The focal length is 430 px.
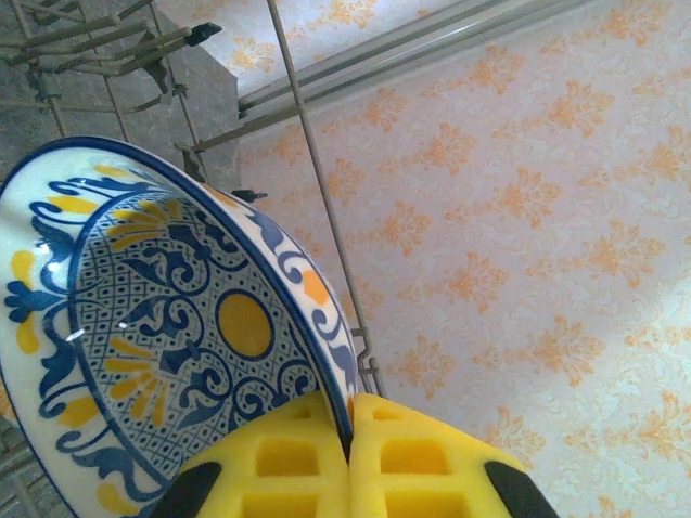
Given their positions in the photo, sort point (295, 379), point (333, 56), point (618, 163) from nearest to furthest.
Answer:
1. point (295, 379)
2. point (618, 163)
3. point (333, 56)

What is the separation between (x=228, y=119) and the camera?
1.540 ft

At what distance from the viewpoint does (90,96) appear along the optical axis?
31.2 cm

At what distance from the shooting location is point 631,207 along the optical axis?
35.6 centimetres

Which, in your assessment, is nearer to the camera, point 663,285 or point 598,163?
point 663,285

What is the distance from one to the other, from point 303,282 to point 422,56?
0.446m

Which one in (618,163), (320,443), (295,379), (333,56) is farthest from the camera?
(333,56)

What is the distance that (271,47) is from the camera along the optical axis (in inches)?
18.35

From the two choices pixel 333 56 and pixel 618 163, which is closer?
pixel 618 163

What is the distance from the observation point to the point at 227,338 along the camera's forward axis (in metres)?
0.143

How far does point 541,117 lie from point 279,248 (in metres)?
0.400

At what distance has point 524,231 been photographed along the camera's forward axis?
1.281 ft

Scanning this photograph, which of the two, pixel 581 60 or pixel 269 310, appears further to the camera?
pixel 581 60

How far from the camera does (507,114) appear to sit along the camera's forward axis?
418mm

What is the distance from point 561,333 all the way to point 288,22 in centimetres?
40.3

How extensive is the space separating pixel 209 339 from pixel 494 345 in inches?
11.90

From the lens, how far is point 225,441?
7.0 centimetres

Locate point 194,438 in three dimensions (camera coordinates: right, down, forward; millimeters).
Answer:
(-51, 61, 144)

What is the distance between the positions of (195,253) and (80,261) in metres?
0.036

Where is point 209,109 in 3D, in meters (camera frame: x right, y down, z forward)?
(-0.142, -0.156, 0.442)

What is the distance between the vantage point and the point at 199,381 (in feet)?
0.480

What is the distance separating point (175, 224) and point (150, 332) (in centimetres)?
4.4

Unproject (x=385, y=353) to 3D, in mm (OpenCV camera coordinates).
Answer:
(40, 95, 424)
